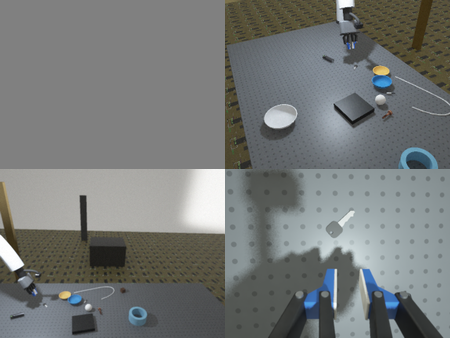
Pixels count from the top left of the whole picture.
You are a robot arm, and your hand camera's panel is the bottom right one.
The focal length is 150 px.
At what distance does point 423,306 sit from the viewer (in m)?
0.22

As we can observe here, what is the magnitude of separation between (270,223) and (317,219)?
60mm

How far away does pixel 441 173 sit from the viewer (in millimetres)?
210

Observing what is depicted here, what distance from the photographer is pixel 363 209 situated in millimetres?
203

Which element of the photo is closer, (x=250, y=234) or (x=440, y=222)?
(x=250, y=234)

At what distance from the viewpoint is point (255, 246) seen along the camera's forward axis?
193 millimetres

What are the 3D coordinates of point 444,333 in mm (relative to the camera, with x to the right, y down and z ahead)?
(160, 119, 228)

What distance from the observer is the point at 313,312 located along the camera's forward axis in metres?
0.09

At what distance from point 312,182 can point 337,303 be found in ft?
0.53

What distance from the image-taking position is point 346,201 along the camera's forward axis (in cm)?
20.0

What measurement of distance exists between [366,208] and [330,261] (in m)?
0.09

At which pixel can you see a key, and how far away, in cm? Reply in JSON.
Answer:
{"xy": [338, 225], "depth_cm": 19.8}

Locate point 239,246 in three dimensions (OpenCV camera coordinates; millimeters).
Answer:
(-123, -9, 191)

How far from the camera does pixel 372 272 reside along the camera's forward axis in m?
0.21

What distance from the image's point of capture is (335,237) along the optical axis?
20.2 centimetres

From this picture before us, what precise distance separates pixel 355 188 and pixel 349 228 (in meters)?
0.05
